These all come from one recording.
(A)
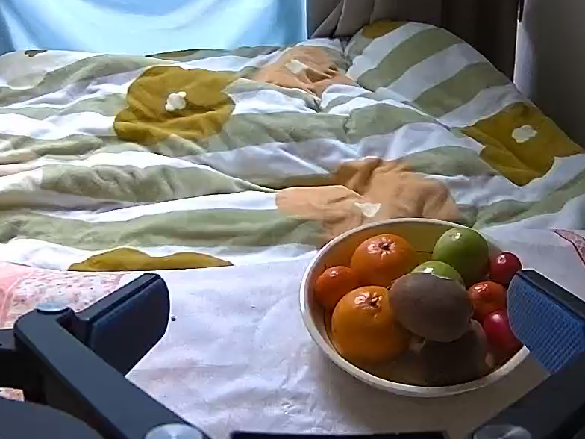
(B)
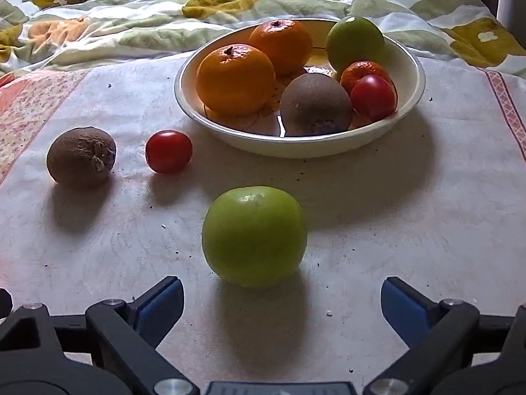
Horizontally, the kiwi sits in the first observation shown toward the right.
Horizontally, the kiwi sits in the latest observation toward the left.
